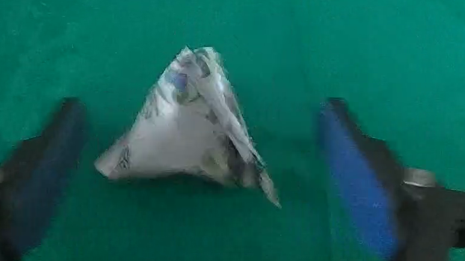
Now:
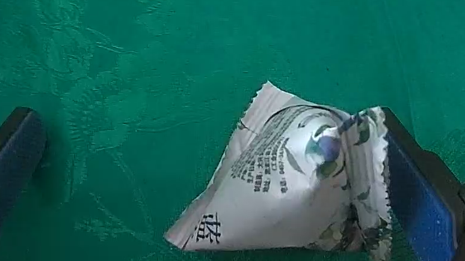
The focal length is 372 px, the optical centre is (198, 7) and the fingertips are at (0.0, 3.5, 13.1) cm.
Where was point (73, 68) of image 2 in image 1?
[28, 35]
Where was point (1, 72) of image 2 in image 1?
out of view
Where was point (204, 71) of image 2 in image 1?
[133, 38]
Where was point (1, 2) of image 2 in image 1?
out of view
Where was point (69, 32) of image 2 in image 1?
[25, 6]
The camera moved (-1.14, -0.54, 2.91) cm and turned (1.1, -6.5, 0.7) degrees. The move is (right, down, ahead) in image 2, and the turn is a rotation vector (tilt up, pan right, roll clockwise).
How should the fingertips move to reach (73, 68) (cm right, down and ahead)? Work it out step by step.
Same point in image 1: (28, 35)
Lens distortion: noticeable, but triangulation still works here
With the camera's turn undone = (28, 35) rotated by (-1.1, 6.5, -0.7) degrees = (77, 43)
Disparity in y = 43 - 68 = -25 px
Pixels from centre = 43 - 7 = 36 px
Depth = (focal length * move down - pixels from centre * move ahead) / disparity = (372 * (-0.54) - 36 * 2.91) / (-25) = (-200.88 - 104.76) / (-25) = -305.64 / (-25) = 12.2 cm
Right of the camera ≈ -4.3 cm
Down from the camera ≈ 2.1 cm
From the fingertips = (right, down, depth) - fingertips = (-4.3, 2.1, 12.2) - (0.0, 3.5, 13.1) = (-4.3, -1.4, -0.9) cm
Between the fingers? maybe
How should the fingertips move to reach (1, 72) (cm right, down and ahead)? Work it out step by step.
Same point in image 1: out of view, so can't triangulate
Estimated depth ≈ 12.2 cm
Right of the camera ≈ -7.3 cm
Down from the camera ≈ 2.4 cm
From the fingertips = (right, down, depth) - fingertips = (-7.3, 2.4, 12.2) - (0.0, 3.5, 13.1) = (-7.3, -1.1, -0.9) cm
Between the fingers? no
